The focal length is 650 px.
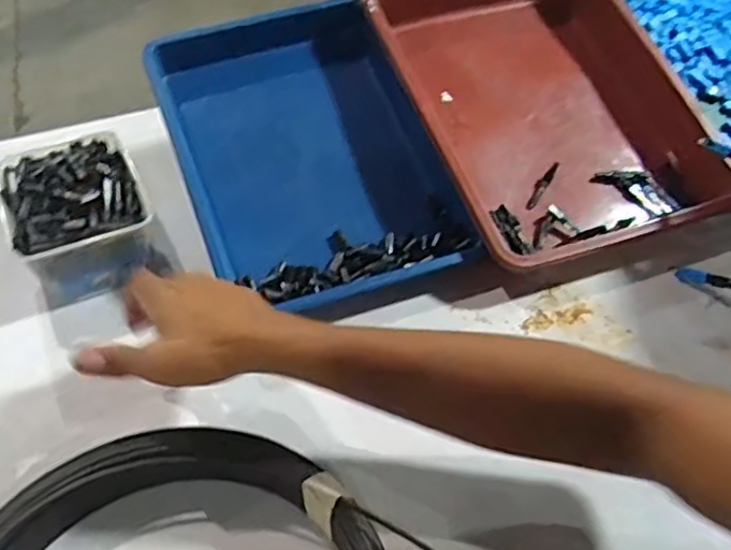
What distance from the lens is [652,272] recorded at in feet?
1.974

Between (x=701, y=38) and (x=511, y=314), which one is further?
(x=701, y=38)

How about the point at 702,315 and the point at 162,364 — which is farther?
the point at 702,315

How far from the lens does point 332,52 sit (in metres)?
0.697

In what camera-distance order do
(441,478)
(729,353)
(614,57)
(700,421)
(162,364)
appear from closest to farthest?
1. (700,421)
2. (162,364)
3. (441,478)
4. (729,353)
5. (614,57)

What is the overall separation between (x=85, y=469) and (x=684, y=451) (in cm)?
34.5

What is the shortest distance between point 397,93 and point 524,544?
435 millimetres

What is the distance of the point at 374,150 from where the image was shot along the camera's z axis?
68.1 centimetres

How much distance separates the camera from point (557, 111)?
693 mm

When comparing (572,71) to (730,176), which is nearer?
(730,176)

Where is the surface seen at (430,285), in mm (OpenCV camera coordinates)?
(59, 10, 608)

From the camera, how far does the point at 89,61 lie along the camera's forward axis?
2.569 m

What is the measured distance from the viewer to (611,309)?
0.565 meters

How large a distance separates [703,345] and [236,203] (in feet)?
1.365

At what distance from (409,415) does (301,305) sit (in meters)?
0.167

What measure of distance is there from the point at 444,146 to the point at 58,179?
34.8cm

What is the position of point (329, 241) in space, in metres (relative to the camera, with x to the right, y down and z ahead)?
(-0.035, -0.031, 0.599)

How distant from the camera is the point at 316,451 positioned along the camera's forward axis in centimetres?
47.1

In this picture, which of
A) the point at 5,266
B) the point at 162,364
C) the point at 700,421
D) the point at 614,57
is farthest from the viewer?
the point at 614,57

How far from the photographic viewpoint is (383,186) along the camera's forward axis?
68.1cm

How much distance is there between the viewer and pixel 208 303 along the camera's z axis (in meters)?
0.426

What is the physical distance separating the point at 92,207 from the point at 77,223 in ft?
0.067

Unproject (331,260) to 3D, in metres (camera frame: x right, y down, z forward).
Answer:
(-0.032, -0.013, 0.588)
